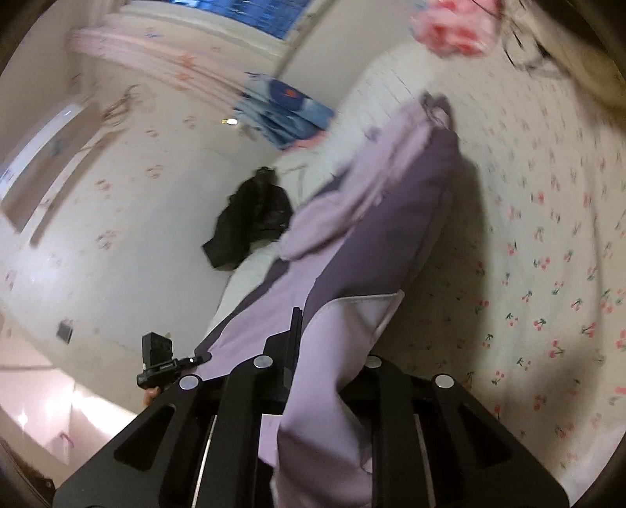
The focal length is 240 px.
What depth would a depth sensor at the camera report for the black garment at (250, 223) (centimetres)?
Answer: approximately 110.6 cm
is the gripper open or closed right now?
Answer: looks partly closed, around fabric
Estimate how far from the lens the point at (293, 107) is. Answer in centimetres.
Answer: approximately 105.9 cm
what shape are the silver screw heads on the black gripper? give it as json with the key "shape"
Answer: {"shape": "round"}
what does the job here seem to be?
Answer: handling or folding clothes
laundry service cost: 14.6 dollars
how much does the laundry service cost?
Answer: the laundry service costs 14.6 dollars.
